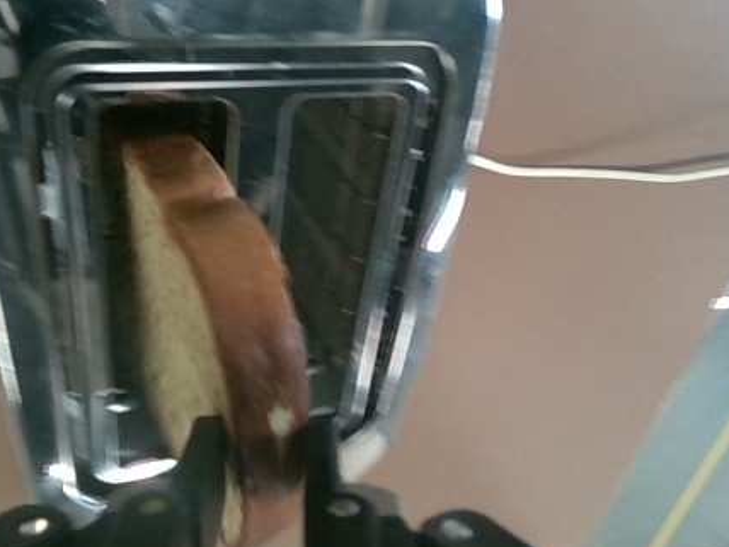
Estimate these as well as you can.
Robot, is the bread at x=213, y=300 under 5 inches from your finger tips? yes
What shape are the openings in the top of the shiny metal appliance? They are long, narrow slots with rounded corners.
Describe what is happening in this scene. A black gripper holds a thick slice of bread with a brown crust at one of the two slots of a shiny metal toaster. The toaster stands on a plain brownish surface, with a white cord running off to the right. A greyish area with a yellow line shows in the lower right corner.
